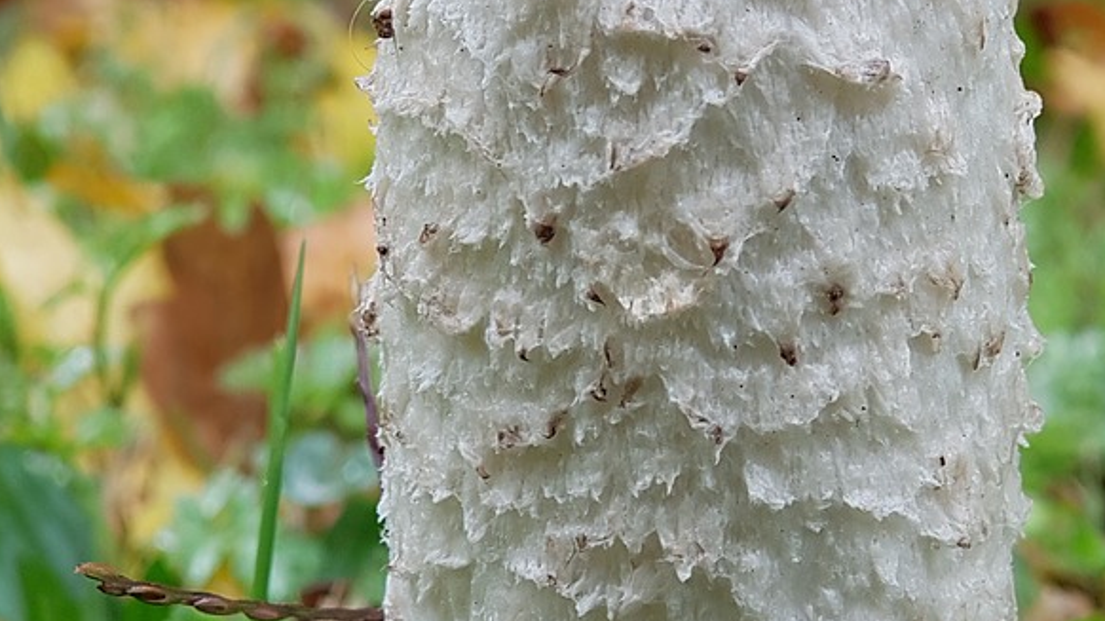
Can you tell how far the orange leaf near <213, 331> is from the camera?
36.2cm

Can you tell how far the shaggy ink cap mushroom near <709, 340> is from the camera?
21.3cm

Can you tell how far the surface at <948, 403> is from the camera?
22.1cm

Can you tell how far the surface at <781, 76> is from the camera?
21.0cm

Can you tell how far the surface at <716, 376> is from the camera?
21.3cm

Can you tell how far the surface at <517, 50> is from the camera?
21.1cm

